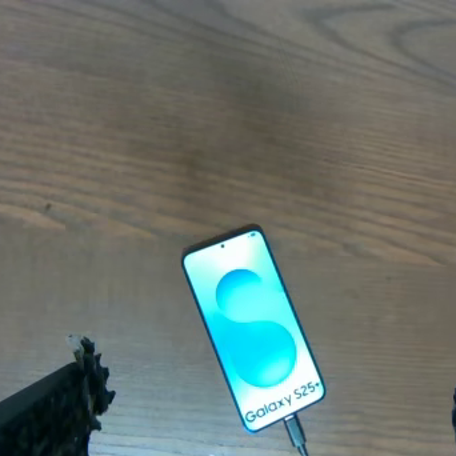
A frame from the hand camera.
[request] Tool tip moves 10 centimetres along its heading. Still short of the smartphone afterwards?
[1] No [2] Yes
[reply] [2] Yes
[request] Relative to the gripper, how far over to the left or right is the smartphone?
[reply] left 1.9 centimetres
